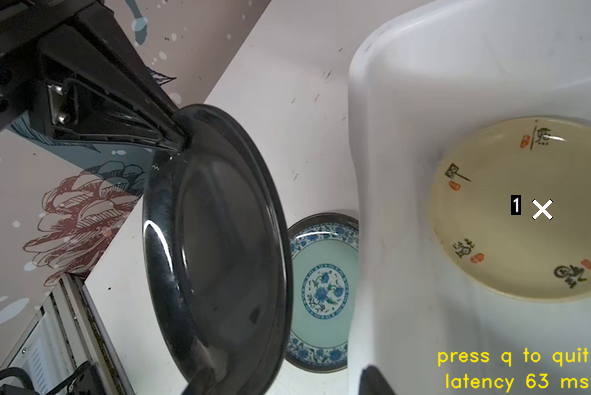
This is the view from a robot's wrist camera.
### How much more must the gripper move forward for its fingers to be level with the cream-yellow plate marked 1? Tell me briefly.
Roughly 18.0 cm.

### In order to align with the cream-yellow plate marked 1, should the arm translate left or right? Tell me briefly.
Right, no doubt.

